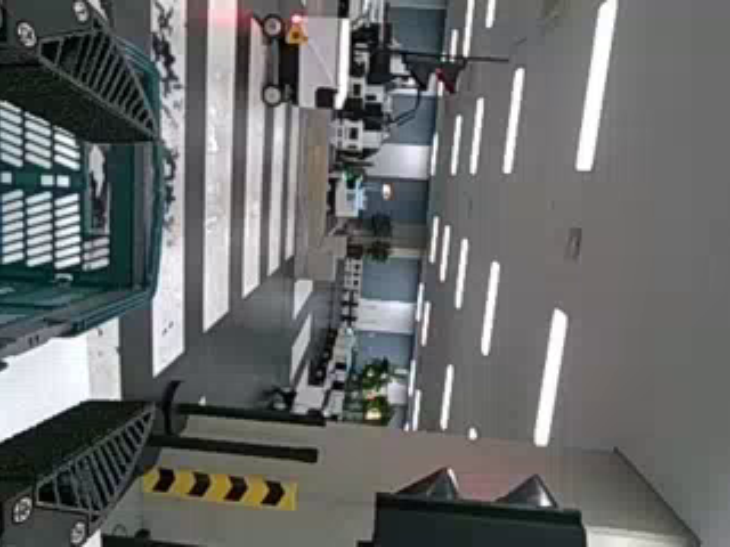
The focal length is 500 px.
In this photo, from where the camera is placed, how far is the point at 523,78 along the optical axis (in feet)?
19.529

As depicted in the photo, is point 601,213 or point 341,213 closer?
point 601,213

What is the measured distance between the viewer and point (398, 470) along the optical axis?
2.769 m

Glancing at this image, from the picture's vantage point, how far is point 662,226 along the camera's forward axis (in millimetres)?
2877

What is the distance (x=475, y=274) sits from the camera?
7.740 metres

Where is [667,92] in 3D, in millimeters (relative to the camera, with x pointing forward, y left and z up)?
(2942, -1744, 1052)

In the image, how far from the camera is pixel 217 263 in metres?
3.408

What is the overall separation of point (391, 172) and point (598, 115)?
8.222 m

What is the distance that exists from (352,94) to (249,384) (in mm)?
5952

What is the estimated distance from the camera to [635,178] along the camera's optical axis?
10.556 feet

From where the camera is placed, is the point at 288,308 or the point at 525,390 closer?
the point at 525,390

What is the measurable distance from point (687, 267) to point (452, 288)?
6.885m

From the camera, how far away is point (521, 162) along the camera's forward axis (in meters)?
5.747

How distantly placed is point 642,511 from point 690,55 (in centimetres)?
240.9

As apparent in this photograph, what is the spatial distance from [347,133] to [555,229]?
533.9 cm

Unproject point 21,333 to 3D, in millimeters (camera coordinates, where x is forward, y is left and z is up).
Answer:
(277, 202, -36)

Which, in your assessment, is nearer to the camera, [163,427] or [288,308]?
[163,427]

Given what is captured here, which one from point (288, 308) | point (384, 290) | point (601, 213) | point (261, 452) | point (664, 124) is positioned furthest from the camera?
point (384, 290)

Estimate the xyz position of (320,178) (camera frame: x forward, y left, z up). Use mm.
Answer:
(7777, 710, 1495)

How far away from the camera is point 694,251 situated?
8.464ft

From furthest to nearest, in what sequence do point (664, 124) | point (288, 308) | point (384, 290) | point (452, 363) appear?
point (384, 290) → point (452, 363) → point (288, 308) → point (664, 124)

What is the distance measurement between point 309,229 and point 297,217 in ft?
1.955

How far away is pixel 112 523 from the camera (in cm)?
218.4
